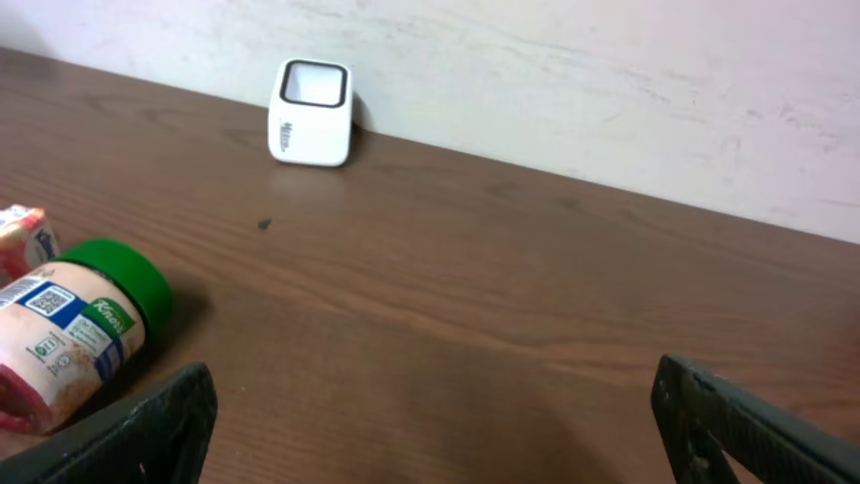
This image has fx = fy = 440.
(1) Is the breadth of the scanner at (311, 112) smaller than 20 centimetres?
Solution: yes
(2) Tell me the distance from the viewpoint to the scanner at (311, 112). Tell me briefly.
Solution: The camera sees the scanner at (311, 112) at a depth of 47.0 centimetres.
